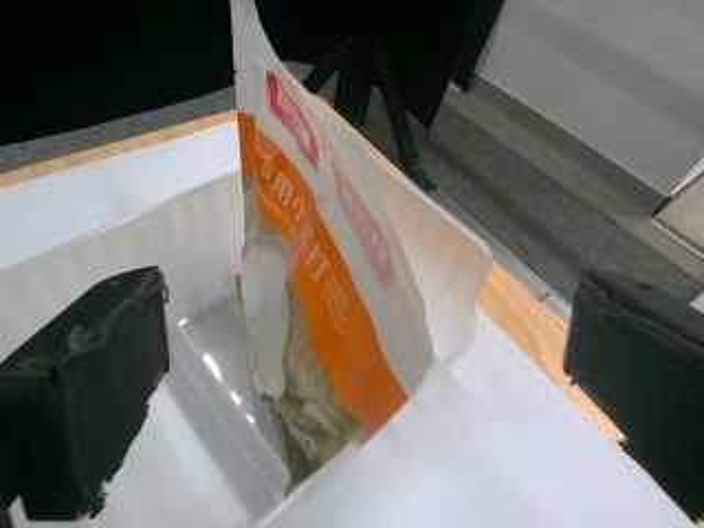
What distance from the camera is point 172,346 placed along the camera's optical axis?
283 millimetres

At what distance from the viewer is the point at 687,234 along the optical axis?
1451 millimetres

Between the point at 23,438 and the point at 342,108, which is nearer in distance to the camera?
the point at 23,438

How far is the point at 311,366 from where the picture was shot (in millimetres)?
189

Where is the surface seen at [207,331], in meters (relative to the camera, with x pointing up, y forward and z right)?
(-0.042, 0.293, -0.090)

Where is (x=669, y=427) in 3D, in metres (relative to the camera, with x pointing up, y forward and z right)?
(-0.023, 0.070, 0.045)

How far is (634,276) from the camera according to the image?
1319 mm

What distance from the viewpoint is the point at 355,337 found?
0.547ft

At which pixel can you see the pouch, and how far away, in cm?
(322, 265), 18.2 cm

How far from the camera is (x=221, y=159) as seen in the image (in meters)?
0.41

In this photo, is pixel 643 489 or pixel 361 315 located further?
pixel 643 489

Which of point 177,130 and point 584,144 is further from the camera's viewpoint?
point 584,144

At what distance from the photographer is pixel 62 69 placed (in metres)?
1.09

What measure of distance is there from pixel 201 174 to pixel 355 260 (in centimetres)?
27.1

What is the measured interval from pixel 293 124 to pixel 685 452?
0.15 m

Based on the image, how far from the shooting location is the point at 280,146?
201mm

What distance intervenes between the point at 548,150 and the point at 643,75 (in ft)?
1.12

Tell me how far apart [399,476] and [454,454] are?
0.116 feet
